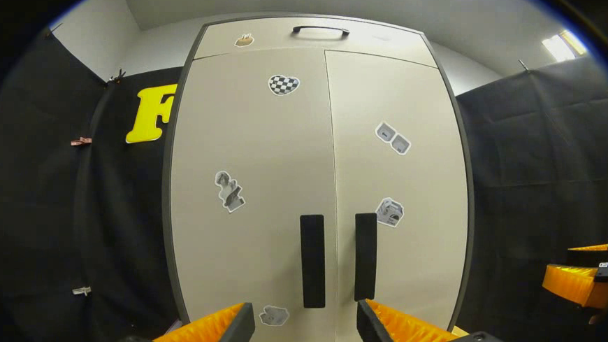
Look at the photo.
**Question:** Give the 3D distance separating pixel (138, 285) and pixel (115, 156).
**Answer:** Just about 61.5 cm.

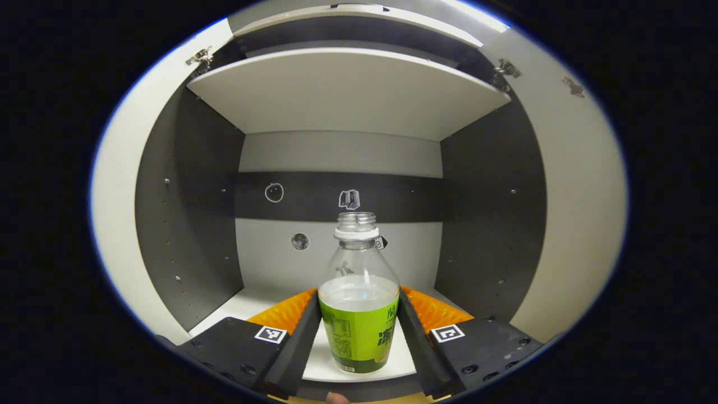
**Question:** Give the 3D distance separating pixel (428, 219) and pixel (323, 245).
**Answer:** Just about 24.2 cm.

